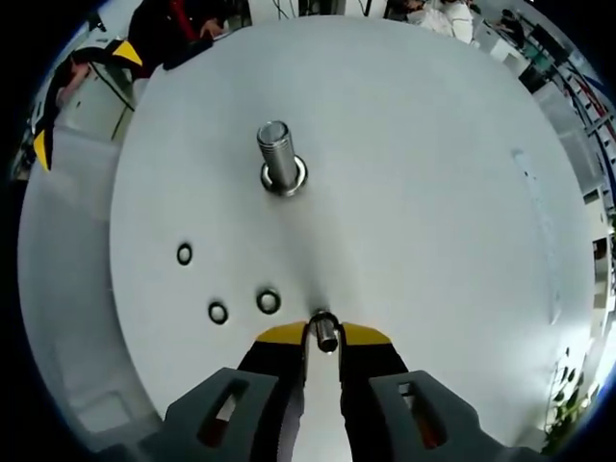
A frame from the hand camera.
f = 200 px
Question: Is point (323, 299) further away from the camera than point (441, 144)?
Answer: no

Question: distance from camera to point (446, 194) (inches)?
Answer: 6.4 inches

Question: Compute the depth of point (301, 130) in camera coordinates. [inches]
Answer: 6.8 inches

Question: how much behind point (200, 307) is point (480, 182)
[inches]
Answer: 1.0 inches

